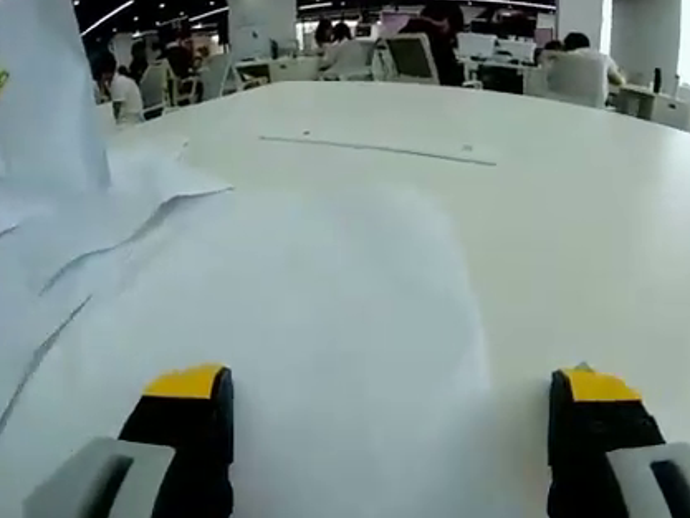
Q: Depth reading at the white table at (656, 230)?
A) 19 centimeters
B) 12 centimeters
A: A
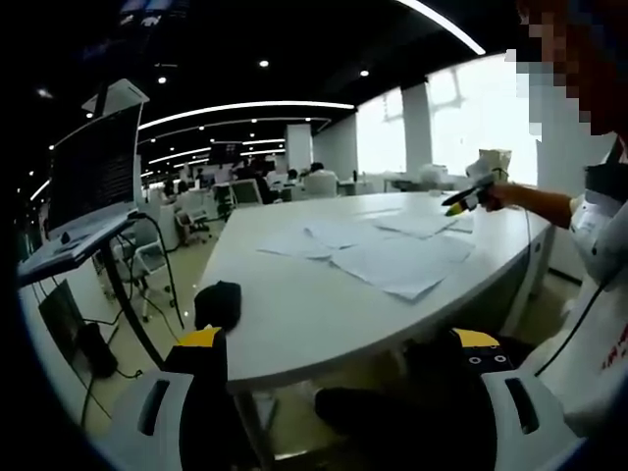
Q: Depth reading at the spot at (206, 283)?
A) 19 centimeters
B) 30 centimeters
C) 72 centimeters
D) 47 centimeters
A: B
